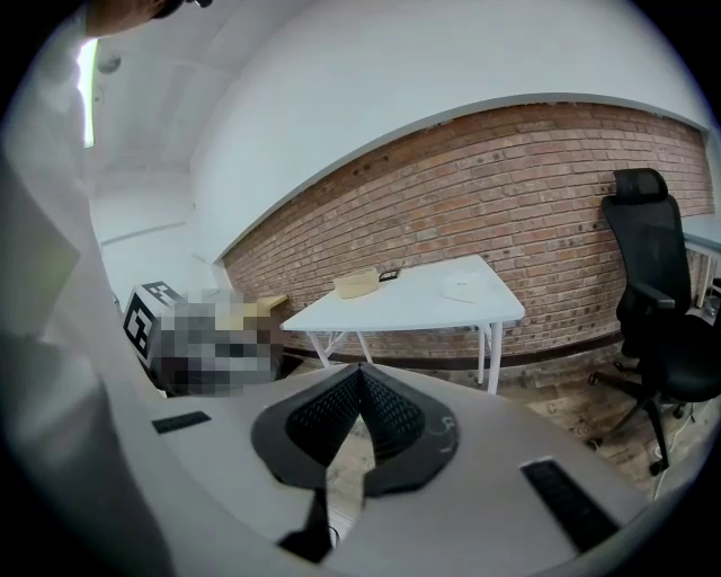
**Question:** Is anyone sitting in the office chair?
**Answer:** No, it's empty.

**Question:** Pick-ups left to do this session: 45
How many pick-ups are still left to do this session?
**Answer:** 45 pick-ups

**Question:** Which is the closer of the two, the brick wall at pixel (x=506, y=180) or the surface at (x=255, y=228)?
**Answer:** The brick wall at pixel (x=506, y=180)

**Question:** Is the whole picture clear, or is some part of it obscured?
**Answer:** Most of it is fairly clear, but a patch on the left is pixelated and the corners are black.

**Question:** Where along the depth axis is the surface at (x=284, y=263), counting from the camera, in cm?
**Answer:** 139 cm

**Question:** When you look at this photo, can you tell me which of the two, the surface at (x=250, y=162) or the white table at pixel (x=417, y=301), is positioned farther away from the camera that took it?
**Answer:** The surface at (x=250, y=162)

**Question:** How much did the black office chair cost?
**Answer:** The photo can't tell us what the chair cost.

